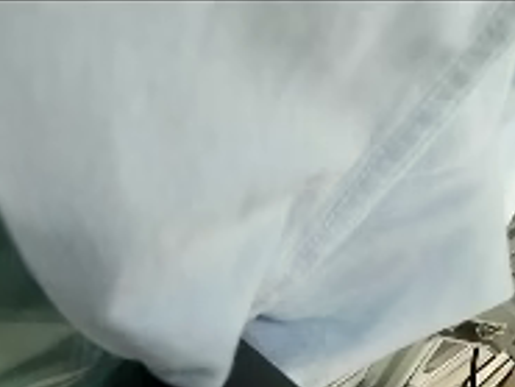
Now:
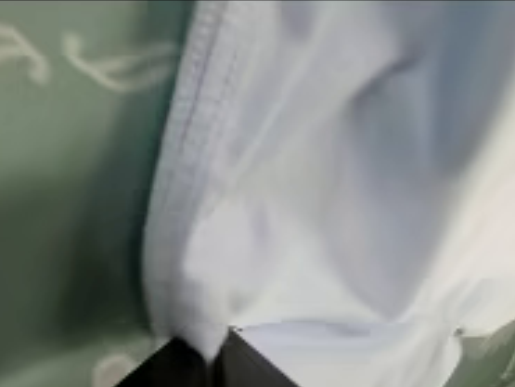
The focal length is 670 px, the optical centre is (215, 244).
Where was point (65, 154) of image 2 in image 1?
out of view
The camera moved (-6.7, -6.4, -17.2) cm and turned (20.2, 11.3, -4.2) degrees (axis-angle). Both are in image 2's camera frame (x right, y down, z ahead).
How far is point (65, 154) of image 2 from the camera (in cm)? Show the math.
Same point in image 1: out of view, so can't triangulate
Depth by eye ≈ 11.8 cm
